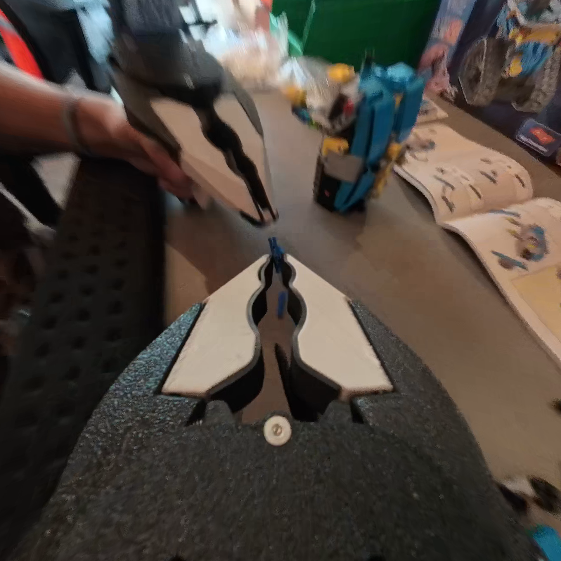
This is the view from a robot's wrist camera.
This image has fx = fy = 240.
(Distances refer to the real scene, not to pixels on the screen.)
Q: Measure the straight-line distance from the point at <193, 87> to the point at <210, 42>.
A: 41.1 cm.
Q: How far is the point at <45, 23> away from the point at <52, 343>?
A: 128.8 cm.
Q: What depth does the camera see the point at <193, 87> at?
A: 16.7 cm.
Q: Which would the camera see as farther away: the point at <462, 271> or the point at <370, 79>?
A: The point at <462, 271>.
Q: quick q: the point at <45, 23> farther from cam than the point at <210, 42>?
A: Yes.
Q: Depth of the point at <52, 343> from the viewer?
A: 16.9 cm.
